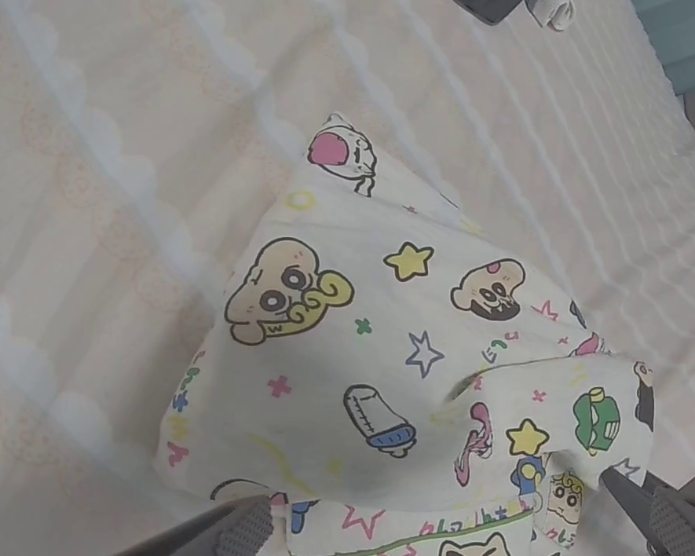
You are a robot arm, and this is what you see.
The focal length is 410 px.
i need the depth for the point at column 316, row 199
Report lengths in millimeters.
Estimated at 180 mm.
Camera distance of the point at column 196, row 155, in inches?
It's roughly 7.3 in from the lens.
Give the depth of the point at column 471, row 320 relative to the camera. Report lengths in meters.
Depth: 0.208 m.
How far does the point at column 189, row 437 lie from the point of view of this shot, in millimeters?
It's about 149 mm away.
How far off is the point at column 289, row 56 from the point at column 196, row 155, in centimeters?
roughly 8.0 cm
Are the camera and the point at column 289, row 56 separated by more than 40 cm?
no
